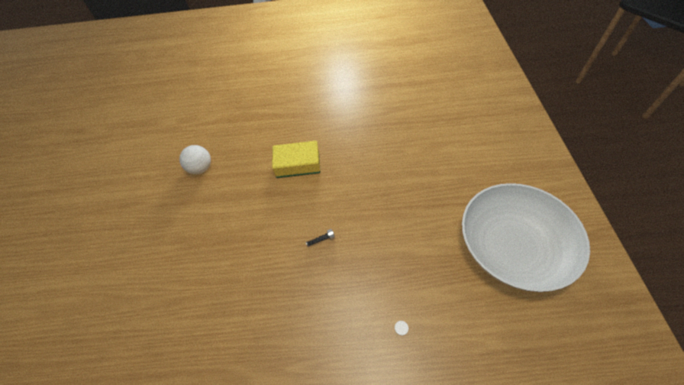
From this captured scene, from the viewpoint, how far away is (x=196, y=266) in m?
0.59

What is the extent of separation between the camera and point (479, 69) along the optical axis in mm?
814

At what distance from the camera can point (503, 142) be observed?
2.257ft

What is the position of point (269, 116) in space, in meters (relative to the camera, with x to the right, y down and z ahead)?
(-0.162, -0.171, 0.775)

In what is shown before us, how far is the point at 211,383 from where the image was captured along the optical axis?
48.6 cm

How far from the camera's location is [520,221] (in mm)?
585

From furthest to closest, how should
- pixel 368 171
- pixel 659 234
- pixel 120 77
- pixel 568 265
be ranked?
pixel 659 234 → pixel 120 77 → pixel 368 171 → pixel 568 265

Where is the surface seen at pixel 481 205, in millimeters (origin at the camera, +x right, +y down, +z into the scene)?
(235, 21, 583)

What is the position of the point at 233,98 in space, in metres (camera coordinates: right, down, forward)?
(-0.256, -0.221, 0.817)

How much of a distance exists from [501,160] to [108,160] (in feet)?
2.65

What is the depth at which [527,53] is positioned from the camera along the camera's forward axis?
2173mm

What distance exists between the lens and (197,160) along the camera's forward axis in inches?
25.87

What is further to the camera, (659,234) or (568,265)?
(659,234)

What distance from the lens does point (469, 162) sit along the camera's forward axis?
2.188 ft

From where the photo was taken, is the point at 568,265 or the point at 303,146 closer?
the point at 568,265

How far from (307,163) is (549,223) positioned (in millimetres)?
427

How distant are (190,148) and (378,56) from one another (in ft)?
1.66

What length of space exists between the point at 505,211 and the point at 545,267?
106 mm

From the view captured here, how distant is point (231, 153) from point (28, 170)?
1.438 feet

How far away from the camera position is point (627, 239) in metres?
1.46

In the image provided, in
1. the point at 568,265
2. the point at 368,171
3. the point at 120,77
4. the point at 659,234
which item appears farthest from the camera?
the point at 659,234

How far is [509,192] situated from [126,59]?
39.59 inches

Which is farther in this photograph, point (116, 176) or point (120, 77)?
point (120, 77)
